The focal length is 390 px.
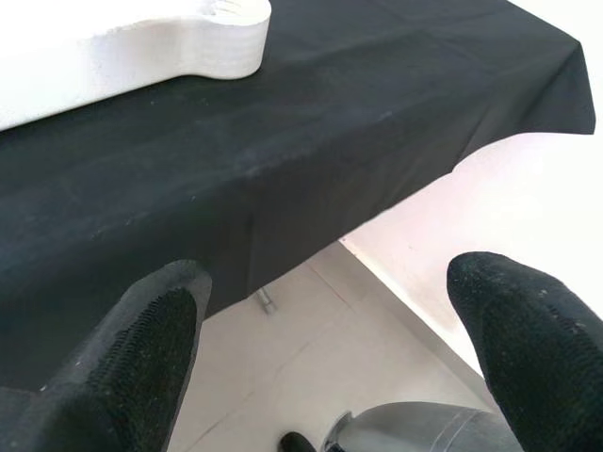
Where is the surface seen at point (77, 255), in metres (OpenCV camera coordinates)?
(-0.098, 0.013, 0.165)

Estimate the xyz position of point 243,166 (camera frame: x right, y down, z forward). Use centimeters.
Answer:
(-3.3, -3.4, 21.3)

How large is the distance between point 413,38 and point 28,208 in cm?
34.9

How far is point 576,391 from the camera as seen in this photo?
2.43 inches

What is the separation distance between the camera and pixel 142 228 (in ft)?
0.600

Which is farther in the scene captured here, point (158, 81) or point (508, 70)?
point (508, 70)

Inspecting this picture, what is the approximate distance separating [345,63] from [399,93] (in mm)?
50

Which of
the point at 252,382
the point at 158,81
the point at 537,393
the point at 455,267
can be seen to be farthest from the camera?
the point at 252,382

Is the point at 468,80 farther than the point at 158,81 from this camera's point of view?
Yes

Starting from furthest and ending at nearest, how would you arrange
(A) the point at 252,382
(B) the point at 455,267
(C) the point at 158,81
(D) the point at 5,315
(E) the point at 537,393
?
(A) the point at 252,382
(C) the point at 158,81
(D) the point at 5,315
(B) the point at 455,267
(E) the point at 537,393

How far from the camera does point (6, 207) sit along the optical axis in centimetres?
16.3

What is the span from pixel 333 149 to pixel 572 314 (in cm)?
19.5

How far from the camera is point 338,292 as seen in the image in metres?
1.025

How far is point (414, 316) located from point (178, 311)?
93.8 cm

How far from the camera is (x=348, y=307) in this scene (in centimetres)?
100.3

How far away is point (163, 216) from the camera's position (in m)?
0.188

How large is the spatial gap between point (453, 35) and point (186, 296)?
0.418 meters

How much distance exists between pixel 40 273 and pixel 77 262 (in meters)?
0.014

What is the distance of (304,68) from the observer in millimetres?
287

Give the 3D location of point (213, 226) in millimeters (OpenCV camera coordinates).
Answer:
(-49, 0, 210)

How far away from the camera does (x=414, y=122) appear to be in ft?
0.978

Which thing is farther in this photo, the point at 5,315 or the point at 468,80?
the point at 468,80

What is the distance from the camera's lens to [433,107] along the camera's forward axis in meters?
0.309
